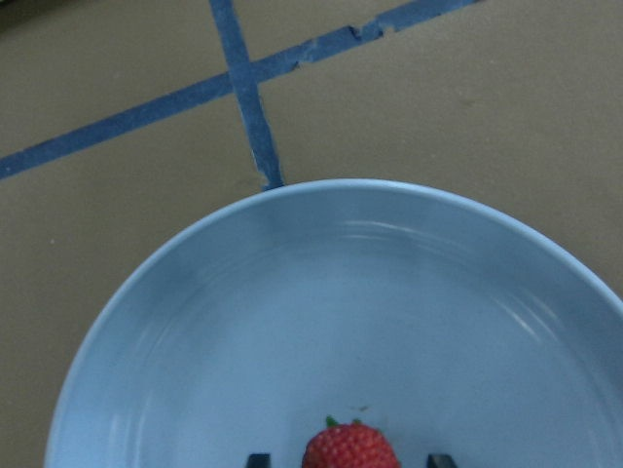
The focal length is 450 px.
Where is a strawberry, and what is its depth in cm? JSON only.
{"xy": [345, 446], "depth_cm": 13.2}
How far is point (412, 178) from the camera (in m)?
0.166
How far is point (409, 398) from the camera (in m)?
0.152
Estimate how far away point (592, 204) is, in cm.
15.3
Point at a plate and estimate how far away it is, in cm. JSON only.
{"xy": [396, 306], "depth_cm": 15.6}
